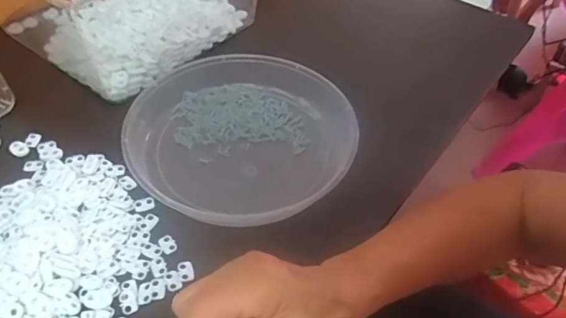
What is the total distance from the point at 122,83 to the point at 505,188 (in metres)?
0.412

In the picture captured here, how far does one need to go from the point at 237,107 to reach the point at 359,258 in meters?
0.271

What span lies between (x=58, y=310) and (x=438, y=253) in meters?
0.296

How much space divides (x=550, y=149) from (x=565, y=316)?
2.260 feet

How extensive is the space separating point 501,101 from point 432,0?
47.39 inches

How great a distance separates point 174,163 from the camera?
457mm

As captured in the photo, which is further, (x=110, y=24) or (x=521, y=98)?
(x=521, y=98)

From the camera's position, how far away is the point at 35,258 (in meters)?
0.366

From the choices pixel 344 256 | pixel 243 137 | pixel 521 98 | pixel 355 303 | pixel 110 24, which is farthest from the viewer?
pixel 521 98

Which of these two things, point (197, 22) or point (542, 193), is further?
point (197, 22)

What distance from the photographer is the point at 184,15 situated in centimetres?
59.3

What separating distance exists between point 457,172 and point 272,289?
1.438m

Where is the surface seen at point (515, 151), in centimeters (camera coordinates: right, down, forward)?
(68.1, -2.3, 129.9)

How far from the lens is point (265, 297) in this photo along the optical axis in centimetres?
24.5

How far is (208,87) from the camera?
539 mm

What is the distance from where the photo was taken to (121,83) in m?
0.512

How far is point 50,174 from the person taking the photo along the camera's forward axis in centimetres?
43.6

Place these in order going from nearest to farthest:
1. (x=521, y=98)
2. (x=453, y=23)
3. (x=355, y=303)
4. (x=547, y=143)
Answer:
(x=355, y=303) < (x=453, y=23) < (x=547, y=143) < (x=521, y=98)

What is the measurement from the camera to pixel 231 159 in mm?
468

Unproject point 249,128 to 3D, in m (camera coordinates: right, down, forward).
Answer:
(-0.038, -0.035, 0.500)

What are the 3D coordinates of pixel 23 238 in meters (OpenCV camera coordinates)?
(-0.225, 0.069, 0.384)

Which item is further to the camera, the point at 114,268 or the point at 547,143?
the point at 547,143

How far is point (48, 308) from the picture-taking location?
345 mm
